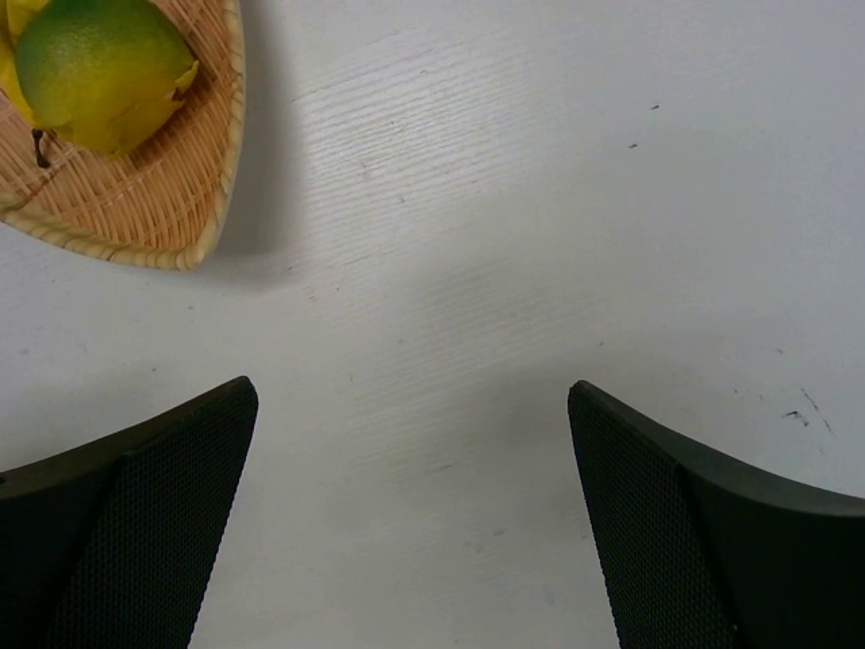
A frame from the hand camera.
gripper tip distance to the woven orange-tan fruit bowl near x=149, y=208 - 210 mm
